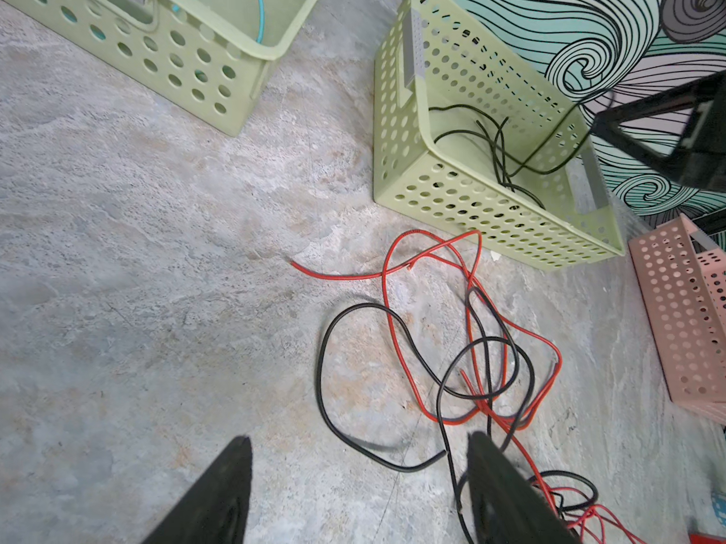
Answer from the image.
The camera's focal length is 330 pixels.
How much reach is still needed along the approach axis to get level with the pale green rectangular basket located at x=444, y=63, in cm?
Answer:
Roughly 37.6 cm
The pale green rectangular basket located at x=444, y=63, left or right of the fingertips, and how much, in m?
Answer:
0.101 m to the right
